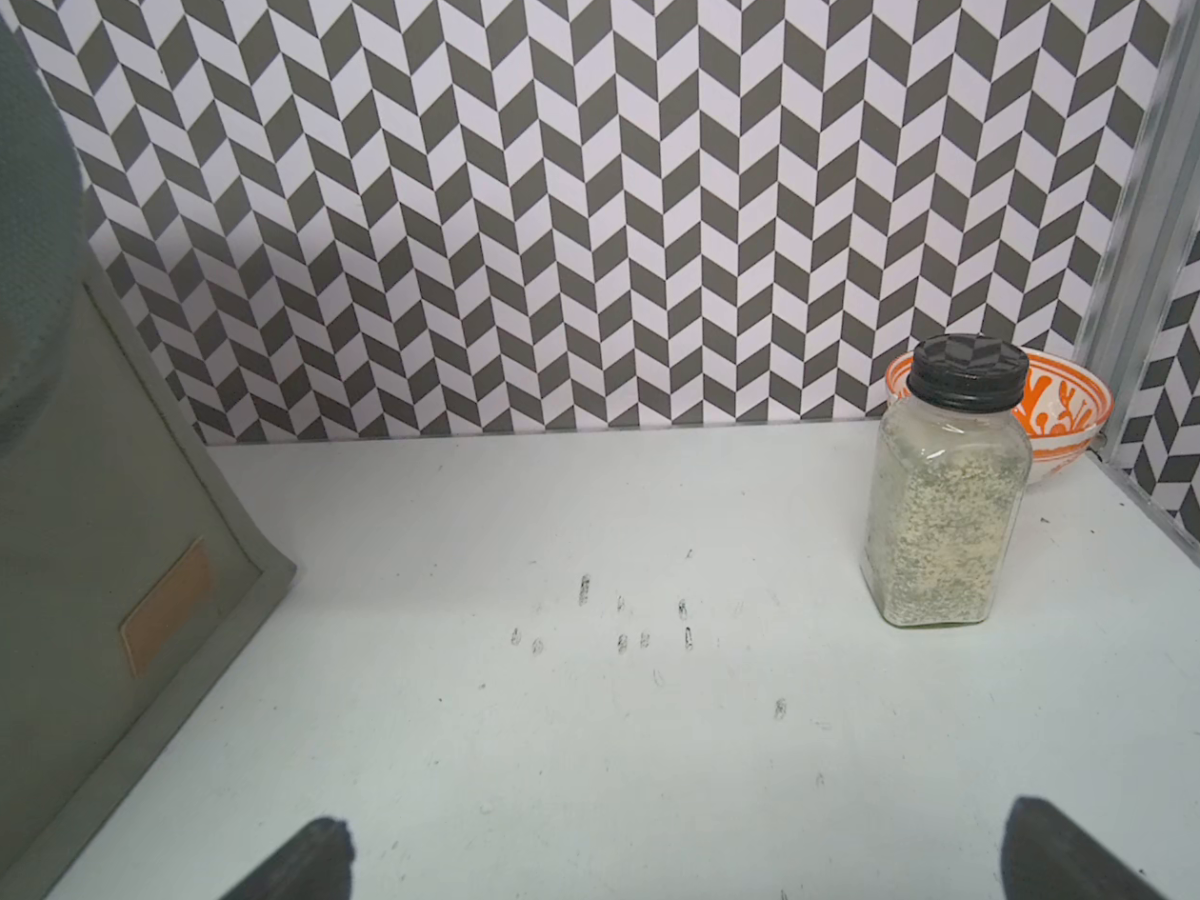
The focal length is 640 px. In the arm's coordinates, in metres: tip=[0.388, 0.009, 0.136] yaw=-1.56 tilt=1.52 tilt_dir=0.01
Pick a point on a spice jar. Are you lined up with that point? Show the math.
Spice jar: at (945, 501)
Spot straight below the gripper: below the picture
Gap right in the picture ~ 0.133 m
Gap up in the picture ~ 0.166 m
Picture right, in the arm's axes = (cos(yaw), sin(yaw)) = (cos(-1.56), sin(-1.56)) = (0.011, -1.000)
Picture up, in the arm's axes = (-sin(yaw), cos(yaw)) = (1.000, 0.011)
Move = gap right * picture right + gap up * picture up = 0.133 * (0.011, -1.000) + 0.166 * (1.000, 0.011) = (0.167, -0.131) m
Goal = tip + move = (0.388, 0.009) + (0.167, -0.131) = (0.555, -0.122) m
Length of the move = sqrt(0.167**2 + (-0.131)**2) = 0.212 m
Lined up (within 0.02 m)? 0.212 >= 0.02, so no
